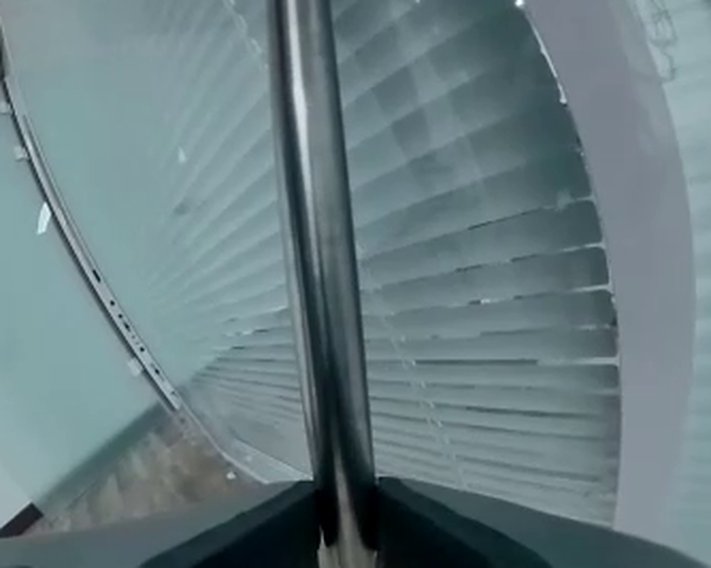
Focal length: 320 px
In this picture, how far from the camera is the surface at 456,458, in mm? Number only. 287
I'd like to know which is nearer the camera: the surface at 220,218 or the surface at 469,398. surface at 469,398
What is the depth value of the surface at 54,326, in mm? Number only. 1420
